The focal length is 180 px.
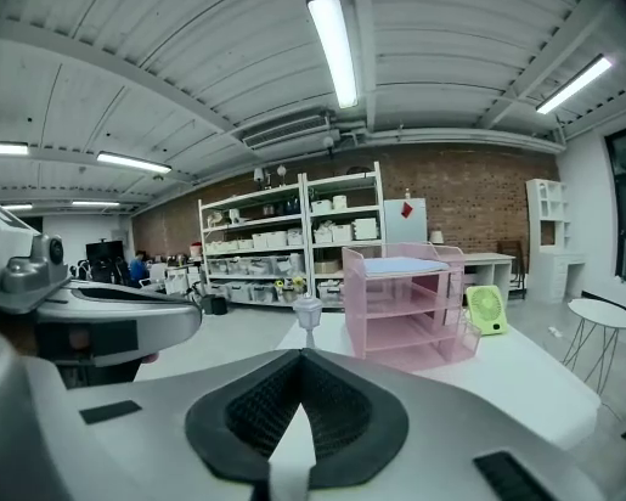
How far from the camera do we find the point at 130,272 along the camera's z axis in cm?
341.7

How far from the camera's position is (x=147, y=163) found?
2045 mm

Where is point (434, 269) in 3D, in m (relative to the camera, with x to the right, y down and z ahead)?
(0.269, 0.039, 0.366)

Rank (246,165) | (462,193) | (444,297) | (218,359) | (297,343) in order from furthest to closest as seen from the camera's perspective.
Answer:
(246,165)
(462,193)
(218,359)
(297,343)
(444,297)

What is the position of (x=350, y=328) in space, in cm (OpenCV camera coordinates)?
(12.2, 24.9, 55.1)

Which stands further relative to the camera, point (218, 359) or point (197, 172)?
point (197, 172)

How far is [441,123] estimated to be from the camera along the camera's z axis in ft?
7.972

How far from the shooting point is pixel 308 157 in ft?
9.843

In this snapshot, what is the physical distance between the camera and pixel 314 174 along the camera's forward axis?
10.041ft

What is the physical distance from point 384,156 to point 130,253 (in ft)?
25.332

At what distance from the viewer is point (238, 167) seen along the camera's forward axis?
3343 mm

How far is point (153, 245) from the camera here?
4.401 m

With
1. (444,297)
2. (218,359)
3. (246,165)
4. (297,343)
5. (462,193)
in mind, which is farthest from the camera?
(246,165)

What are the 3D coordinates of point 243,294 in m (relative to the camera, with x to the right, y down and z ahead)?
(-1.126, 0.721, 2.802)

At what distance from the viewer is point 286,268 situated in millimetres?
2576

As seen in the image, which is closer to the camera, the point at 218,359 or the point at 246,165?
the point at 218,359

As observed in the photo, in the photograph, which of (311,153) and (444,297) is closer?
(444,297)

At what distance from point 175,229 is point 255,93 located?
393.3cm

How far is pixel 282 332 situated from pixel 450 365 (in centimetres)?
208.8

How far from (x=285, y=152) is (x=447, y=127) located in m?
2.883

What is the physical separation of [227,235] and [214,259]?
68.0 cm

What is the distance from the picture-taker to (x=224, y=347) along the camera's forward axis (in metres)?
1.856

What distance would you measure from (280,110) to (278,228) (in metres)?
1.825
